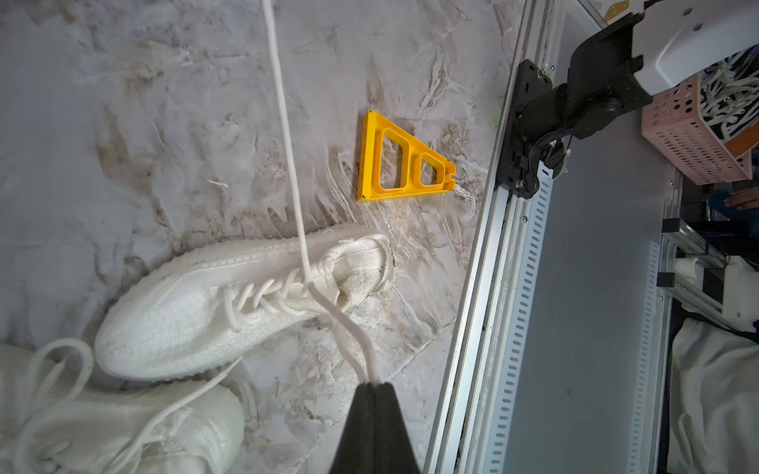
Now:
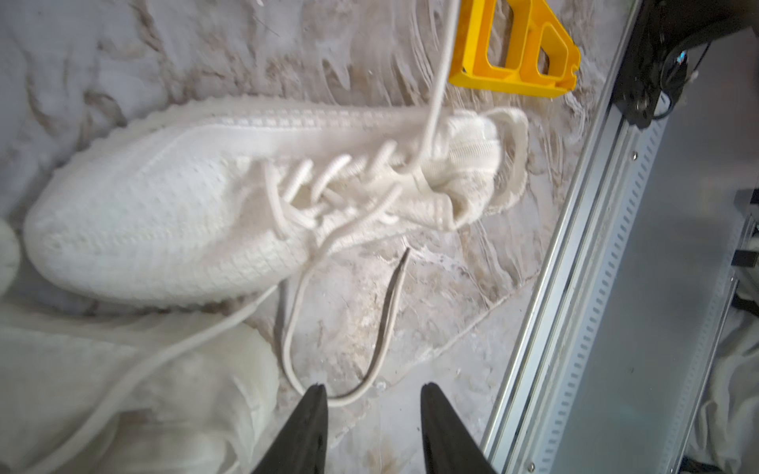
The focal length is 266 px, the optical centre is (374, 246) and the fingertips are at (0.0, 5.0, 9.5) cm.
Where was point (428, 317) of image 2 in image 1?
[361, 366]
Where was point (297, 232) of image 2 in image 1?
[246, 326]
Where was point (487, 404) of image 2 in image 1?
[424, 432]
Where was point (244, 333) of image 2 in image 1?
[219, 391]
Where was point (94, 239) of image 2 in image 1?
[130, 346]
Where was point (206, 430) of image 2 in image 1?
[192, 455]
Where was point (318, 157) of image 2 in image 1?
[257, 280]
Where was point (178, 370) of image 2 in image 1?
[176, 417]
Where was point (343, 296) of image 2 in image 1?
[293, 358]
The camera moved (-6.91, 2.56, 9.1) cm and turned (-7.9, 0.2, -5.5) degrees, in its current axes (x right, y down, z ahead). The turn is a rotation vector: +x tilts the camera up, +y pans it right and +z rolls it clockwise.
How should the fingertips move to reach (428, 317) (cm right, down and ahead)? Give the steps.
In image 1: (361, 366)
Lens distortion: small
Corrected for the turn = (361, 366) rotated by (7.9, -0.2, 5.5) degrees = (352, 323)
Parallax in x = 352 - 428 = -76 px
Pixels from centre = 352 - 374 = -22 px
Depth = (focal length · move right - pixels from centre · move ahead) / parallax = (266 · (-6.91) - (-22) · 9.1) / (-76) = (-1838.06 - (-200.2)) / (-76) = -1637.86 / (-76) = 21.6 cm
Right of the camera ≈ 4.4 cm
Down from the camera ≈ 5.4 cm
Offset = (right, down, depth) - fingertips = (4.4, 5.4, 21.6) - (0.0, 5.0, 9.5) = (4.4, 0.4, 12.1) cm
If I closed now, would that point be between the fingertips? no
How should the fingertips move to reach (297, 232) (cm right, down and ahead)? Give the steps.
In image 1: (246, 326)
Lens distortion: small
Corrected for the turn = (246, 326) rotated by (7.9, -0.2, 5.5) degrees = (243, 275)
Parallax in x = 243 - 297 = -54 px
Pixels from centre = 243 - 374 = -131 px
Depth = (focal length · move right - pixels from centre · move ahead) / parallax = (266 · (-6.91) - (-131) · 9.1) / (-54) = (-1838.06 - (-1192.1)) / (-54) = -645.96 / (-54) = 12.0 cm
Right of the camera = (x - centre x) · depth / focal length = (297 - 374) · 12.0 / 266 = -3.5 cm
Down from the camera = (y - centre y) · depth / focal length = (232 - 246) · 12.0 / 266 = -0.6 cm
Offset = (right, down, depth) - fingertips = (-3.5, -0.6, 12.0) - (0.0, 5.0, 9.5) = (-3.5, -5.6, 2.5) cm
If I closed now, would that point be between the fingertips? no
